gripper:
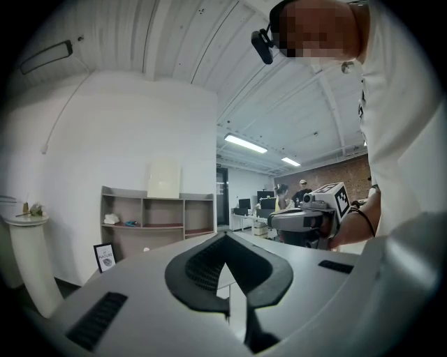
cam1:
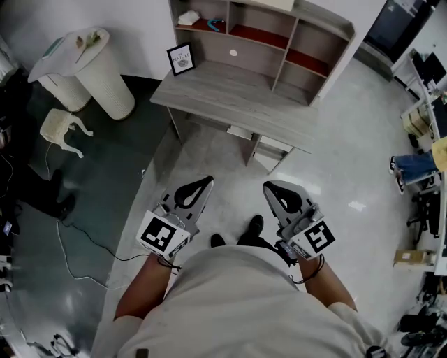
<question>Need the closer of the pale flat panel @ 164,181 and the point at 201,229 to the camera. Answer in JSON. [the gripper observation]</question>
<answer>{"estimate": "pale flat panel @ 164,181"}</answer>
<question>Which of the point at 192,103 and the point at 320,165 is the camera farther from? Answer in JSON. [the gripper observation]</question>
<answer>{"estimate": "point at 320,165"}</answer>
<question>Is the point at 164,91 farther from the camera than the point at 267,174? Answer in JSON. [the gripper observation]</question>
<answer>{"estimate": false}</answer>
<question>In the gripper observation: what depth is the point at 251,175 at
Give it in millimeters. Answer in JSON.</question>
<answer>{"estimate_mm": 4775}</answer>
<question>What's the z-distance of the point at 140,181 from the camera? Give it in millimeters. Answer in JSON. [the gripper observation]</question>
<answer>{"estimate_mm": 745}</answer>
